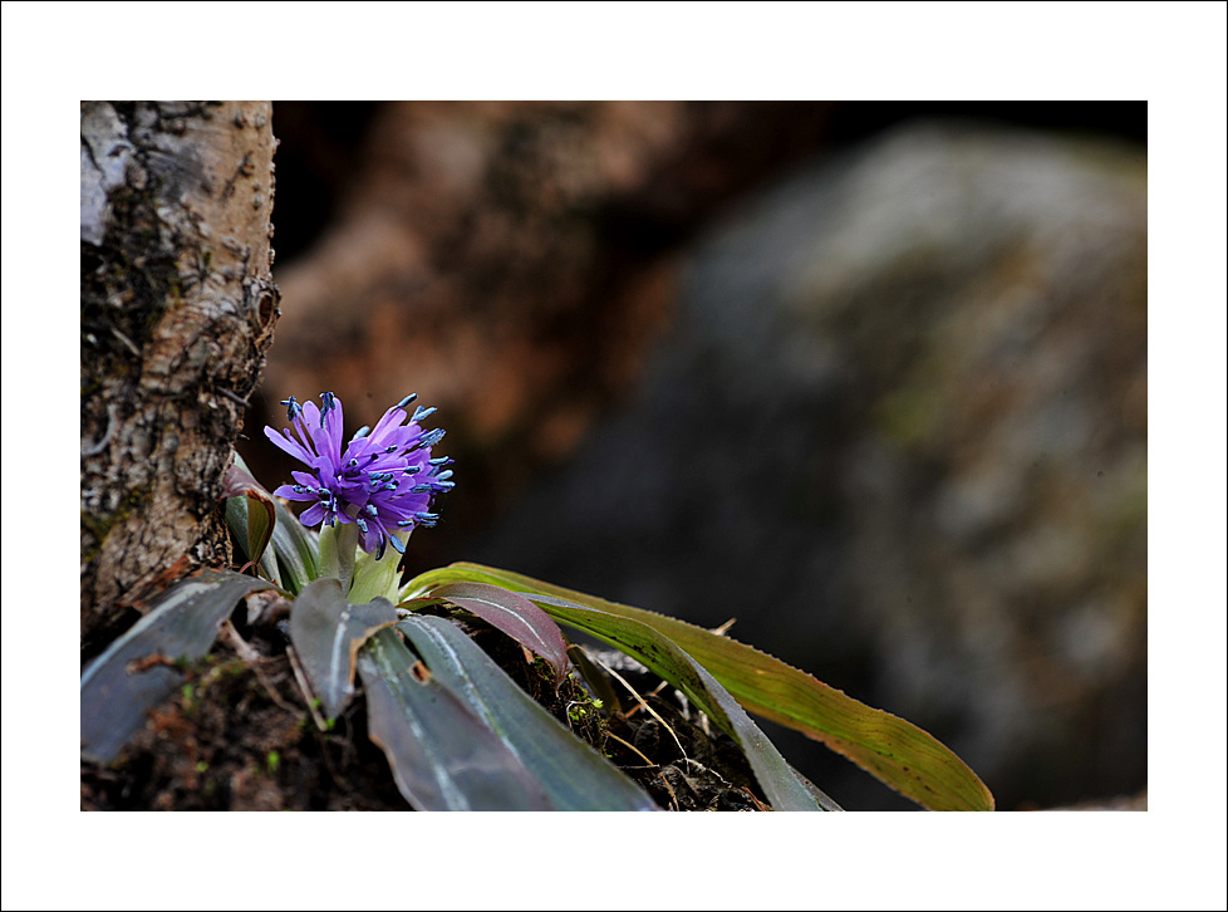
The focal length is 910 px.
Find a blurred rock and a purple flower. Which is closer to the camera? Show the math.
Blurred rock: at (907, 450), depth ≈ 41.9 cm
Purple flower: at (363, 471), depth ≈ 15.8 cm
Compare the depths: 15.8 < 41.9
Closer to the camera: purple flower
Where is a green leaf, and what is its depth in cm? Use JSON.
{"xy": [789, 699], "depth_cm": 18.3}
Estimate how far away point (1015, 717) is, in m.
0.362
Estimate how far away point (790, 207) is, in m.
0.488
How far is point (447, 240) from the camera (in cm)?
41.1
